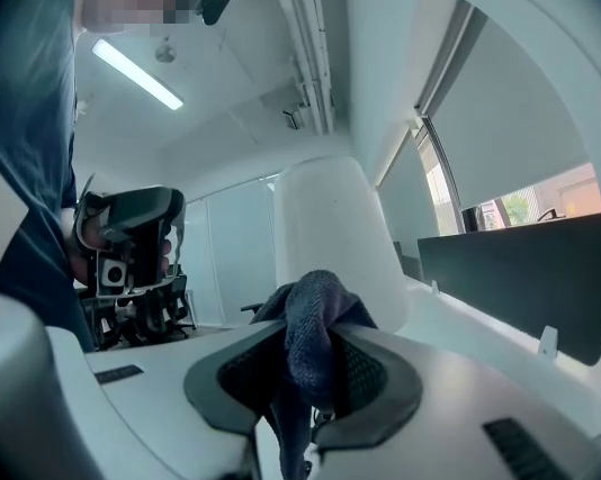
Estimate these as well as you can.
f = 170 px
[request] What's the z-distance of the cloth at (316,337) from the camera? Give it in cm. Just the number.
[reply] 8.0
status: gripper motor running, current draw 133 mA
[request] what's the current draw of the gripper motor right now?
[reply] the gripper motor is drawing 133 mA.
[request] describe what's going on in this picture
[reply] a gripper with dark jaws is holding a dark blue textured cloth in a bright, office-like room. a person in dark clothes stands on the left with a black device in hand, and there's a tall white rounded shape behind the cloth. on the right are windows with shades pulled partway down and a dark panel in front of them.
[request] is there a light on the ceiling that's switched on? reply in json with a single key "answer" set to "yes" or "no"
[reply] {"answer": "yes"}
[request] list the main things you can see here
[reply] there's a dark blue cloth, gripper jaws, a person holding a black device, a tall white rounded object, windows with shades, a dark panel, ceiling pipes and a long ceiling light.
